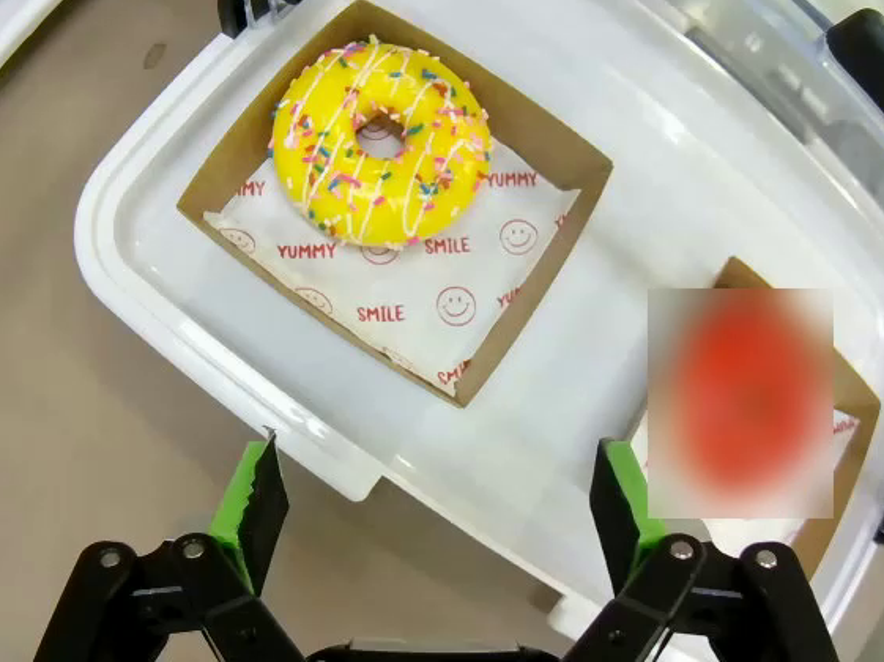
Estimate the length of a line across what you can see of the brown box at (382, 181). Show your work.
Physical size: about 14.9 cm
Endpoints: (256, 96), (543, 290)
Apparent size = sqrt((543 - 256)^2 + (290 - 96)^2) = 346 px
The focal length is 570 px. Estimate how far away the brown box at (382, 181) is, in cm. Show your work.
Distance = focal length * physical size / apparent size = 570 * 14.9 / 346 = 24.5 cm
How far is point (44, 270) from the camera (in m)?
0.235
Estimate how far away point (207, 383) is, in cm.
21.4
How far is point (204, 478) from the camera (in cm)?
23.1
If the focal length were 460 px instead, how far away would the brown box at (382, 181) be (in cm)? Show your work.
Distance = focal length * physical size / apparent size = 460 * 14.9 / 346 = 19.8 cm
